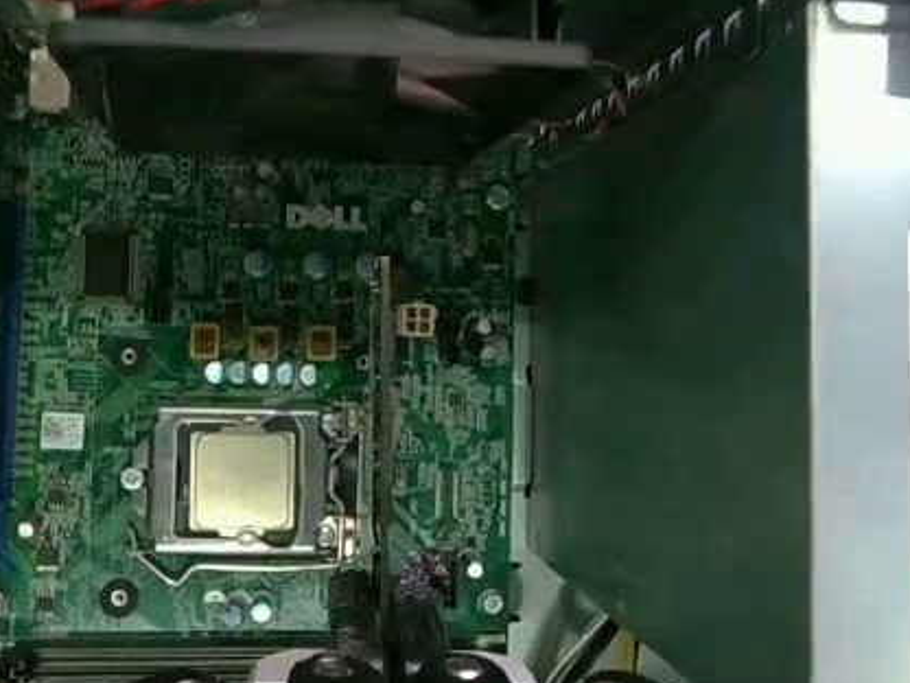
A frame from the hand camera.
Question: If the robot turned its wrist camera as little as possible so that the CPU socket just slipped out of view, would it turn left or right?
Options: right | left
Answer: right

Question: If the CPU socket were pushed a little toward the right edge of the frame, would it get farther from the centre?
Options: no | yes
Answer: no

